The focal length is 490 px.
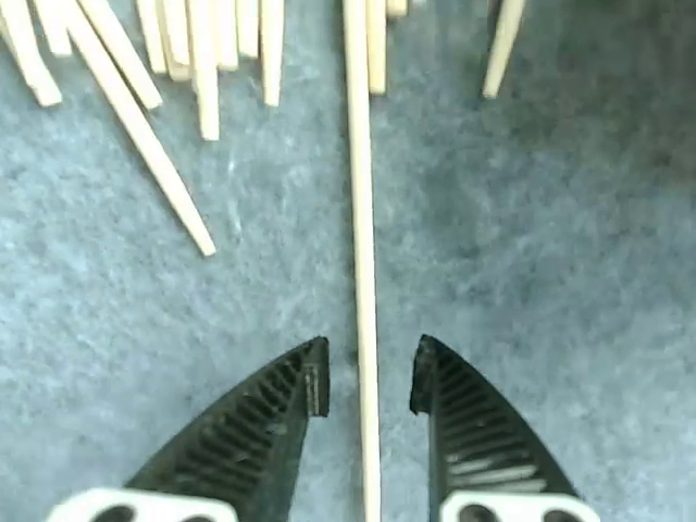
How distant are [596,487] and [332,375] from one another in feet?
0.340

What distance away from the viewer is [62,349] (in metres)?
0.151

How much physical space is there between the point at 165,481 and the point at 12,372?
10.4 centimetres

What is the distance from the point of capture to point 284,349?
6.11 inches

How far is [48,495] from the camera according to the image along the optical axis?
0.530 feet

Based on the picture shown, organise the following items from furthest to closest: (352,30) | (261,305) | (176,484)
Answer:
(261,305)
(352,30)
(176,484)

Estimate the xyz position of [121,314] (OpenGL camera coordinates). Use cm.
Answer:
(-7.3, -1.6, -14.9)

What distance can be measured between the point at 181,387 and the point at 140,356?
0.016 meters

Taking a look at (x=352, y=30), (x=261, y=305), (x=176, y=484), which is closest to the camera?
(x=176, y=484)

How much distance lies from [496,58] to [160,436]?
0.154 meters

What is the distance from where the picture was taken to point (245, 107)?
0.135 metres

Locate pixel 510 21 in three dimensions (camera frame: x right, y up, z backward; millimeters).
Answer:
(39, 63, -129)

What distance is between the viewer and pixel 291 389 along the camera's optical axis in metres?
0.107

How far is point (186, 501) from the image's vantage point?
2.82 inches

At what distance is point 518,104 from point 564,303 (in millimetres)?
63

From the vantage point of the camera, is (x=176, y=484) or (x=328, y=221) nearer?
(x=176, y=484)

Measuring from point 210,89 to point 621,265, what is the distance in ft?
0.430

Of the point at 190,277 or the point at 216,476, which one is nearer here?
the point at 216,476

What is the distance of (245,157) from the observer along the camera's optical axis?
0.456 feet

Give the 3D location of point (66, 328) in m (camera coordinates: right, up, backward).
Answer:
(-0.089, -0.020, -0.149)

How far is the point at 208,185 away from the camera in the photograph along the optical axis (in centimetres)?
14.1

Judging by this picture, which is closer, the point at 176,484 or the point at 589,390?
the point at 176,484

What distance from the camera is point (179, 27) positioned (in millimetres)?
123
